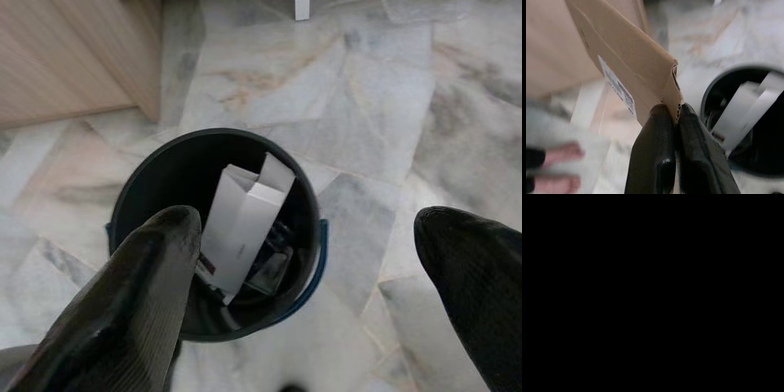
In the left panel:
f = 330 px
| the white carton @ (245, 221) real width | 10.9 cm |
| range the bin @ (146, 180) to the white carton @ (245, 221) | 16.2 cm |
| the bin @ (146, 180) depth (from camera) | 47.7 cm |
